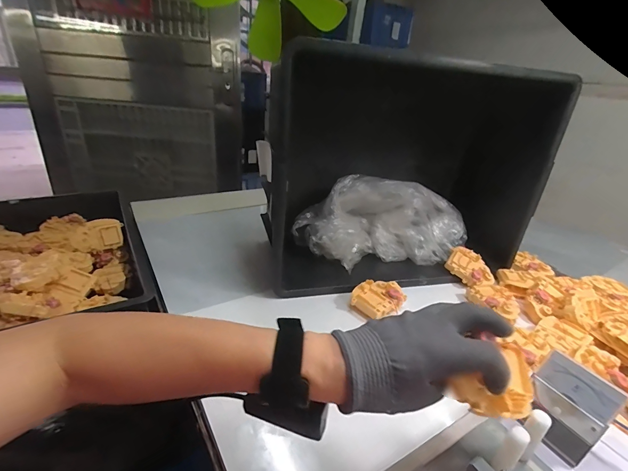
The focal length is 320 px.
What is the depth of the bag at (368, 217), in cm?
68.8
